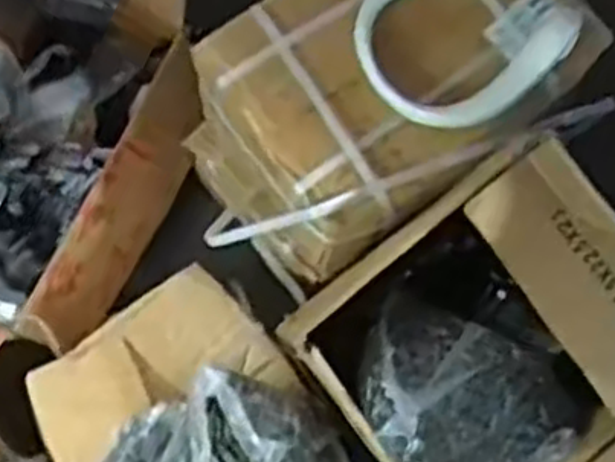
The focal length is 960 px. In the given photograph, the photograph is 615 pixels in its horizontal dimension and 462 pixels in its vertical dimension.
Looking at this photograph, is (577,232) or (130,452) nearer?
(577,232)

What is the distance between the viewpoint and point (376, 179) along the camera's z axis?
34.44 inches

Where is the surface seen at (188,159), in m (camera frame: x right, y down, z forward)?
(-0.135, -0.081, 1.096)

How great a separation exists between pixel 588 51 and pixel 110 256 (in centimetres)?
54.4

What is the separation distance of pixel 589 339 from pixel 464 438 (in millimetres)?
136

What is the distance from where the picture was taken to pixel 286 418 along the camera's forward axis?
882 millimetres

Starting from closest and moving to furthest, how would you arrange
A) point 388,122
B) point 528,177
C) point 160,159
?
point 528,177
point 388,122
point 160,159

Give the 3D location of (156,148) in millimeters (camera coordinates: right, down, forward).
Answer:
(-166, -91, 1065)

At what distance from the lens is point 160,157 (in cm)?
107.2

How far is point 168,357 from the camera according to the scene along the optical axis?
0.988m

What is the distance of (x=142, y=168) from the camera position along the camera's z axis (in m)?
1.065

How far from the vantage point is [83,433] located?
97.5 centimetres

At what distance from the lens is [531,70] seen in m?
0.865

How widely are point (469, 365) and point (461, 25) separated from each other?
1.051 feet

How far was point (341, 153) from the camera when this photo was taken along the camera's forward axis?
0.877 metres

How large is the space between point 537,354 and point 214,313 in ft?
1.086

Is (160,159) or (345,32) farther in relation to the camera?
(160,159)

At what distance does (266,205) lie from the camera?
1001mm

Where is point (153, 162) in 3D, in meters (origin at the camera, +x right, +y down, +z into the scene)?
(-0.170, -0.076, 1.068)

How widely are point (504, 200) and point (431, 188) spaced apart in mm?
124

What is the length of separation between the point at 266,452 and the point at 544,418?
0.250 meters

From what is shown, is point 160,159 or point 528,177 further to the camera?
point 160,159

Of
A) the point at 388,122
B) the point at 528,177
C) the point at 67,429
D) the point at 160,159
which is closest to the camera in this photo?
the point at 528,177
